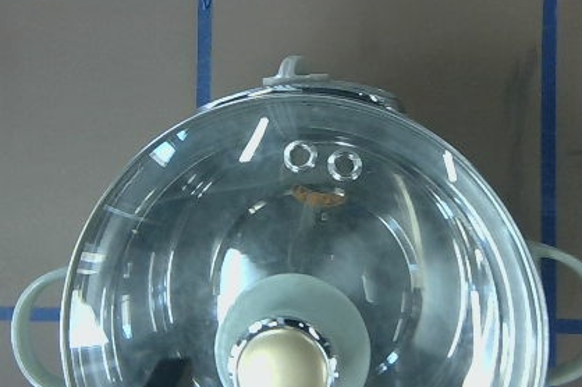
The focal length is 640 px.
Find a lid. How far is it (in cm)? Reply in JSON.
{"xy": [301, 244], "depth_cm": 39.1}
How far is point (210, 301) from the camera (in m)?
0.388
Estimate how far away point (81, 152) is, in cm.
46.6
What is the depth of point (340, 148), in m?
0.341
